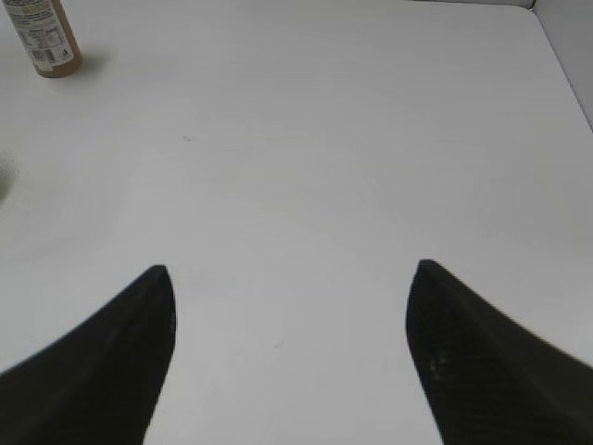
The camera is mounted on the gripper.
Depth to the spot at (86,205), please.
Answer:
388 mm.
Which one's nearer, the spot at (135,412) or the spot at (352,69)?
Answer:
The spot at (135,412).
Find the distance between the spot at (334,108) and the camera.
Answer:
464 mm.
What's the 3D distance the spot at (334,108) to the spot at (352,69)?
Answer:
68 mm.
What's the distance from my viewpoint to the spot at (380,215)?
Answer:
382 mm.
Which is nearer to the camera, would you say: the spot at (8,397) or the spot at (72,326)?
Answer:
The spot at (8,397).
